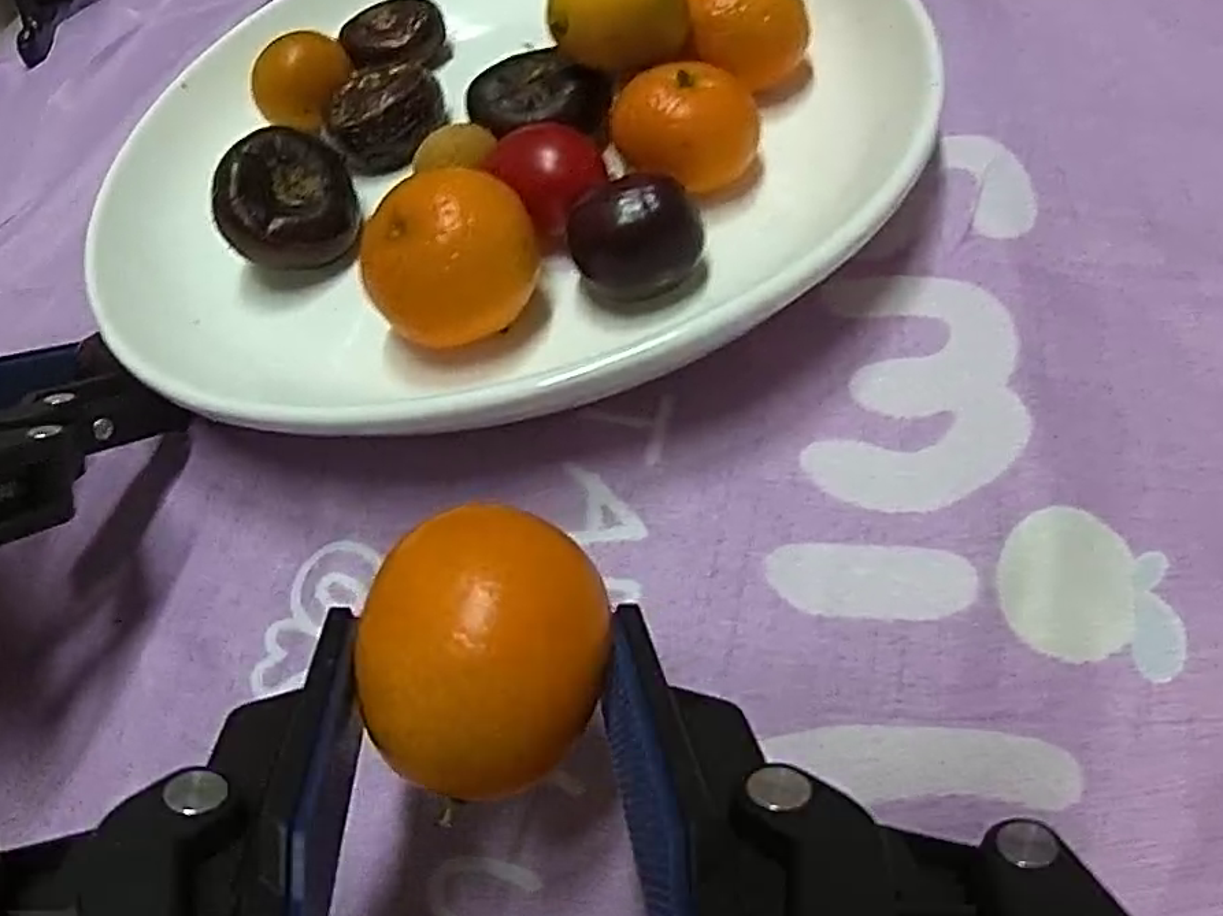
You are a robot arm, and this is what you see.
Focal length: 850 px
<question>If air were blown at the dark fruit at [284, 201] from the outside inward toward the photo's middle, which way would the dark fruit at [284, 201] be pushed, right or left?
A: right B: left</question>
<answer>A</answer>
<question>Consider two statements: the dark fruit at [284, 201] is to the right of the orange at [482, 627], and the dark fruit at [284, 201] is to the left of the orange at [482, 627]. Which statement holds, the second claim or the first claim?
A: the first claim B: the second claim</question>
<answer>B</answer>
<question>Is the sign of range_to(the orange at [482, 627]) minus range_to(the dark fruit at [284, 201]) negative or positive?
A: positive B: negative</question>
<answer>B</answer>
